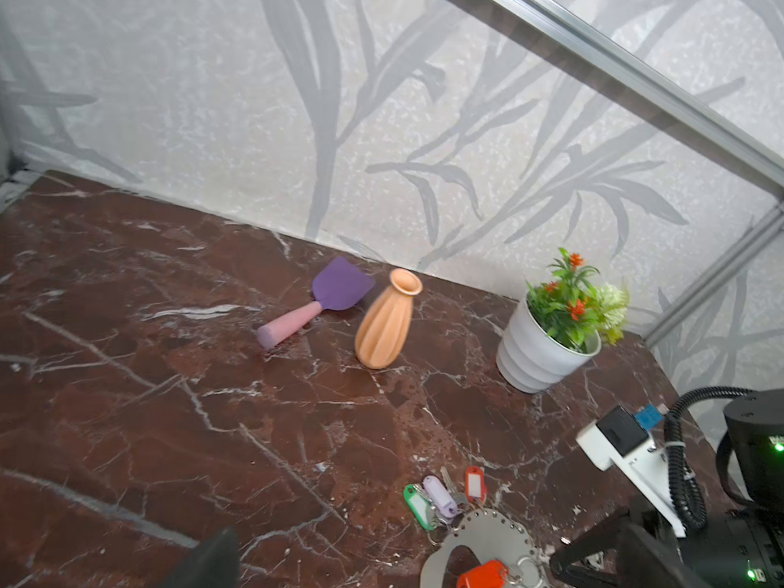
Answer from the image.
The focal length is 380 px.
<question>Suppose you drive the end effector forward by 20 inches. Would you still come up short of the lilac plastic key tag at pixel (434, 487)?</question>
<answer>no</answer>
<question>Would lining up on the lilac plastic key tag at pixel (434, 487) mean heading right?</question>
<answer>yes</answer>
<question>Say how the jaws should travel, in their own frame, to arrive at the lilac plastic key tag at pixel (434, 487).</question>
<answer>right by 0.5 inches / down by 9.6 inches / forward by 9.6 inches</answer>
